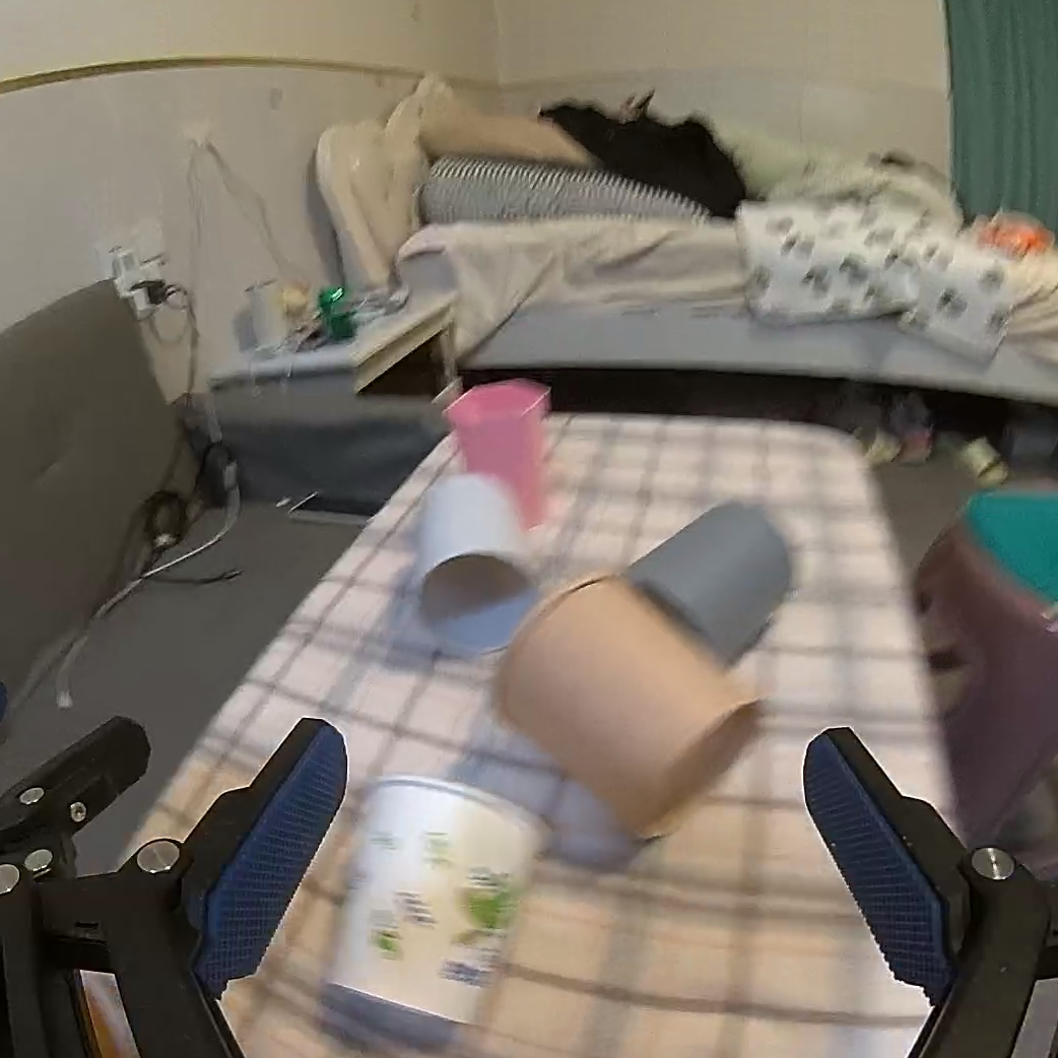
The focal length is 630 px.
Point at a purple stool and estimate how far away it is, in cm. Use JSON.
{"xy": [1048, 668], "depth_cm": 39.7}
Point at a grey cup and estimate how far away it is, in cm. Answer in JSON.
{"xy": [721, 576], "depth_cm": 29.9}
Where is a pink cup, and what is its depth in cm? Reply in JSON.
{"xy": [496, 420], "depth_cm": 39.7}
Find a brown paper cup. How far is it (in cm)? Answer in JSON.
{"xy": [625, 700], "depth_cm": 22.7}
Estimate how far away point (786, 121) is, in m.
2.14
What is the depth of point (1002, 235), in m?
1.25
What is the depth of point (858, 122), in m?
2.06
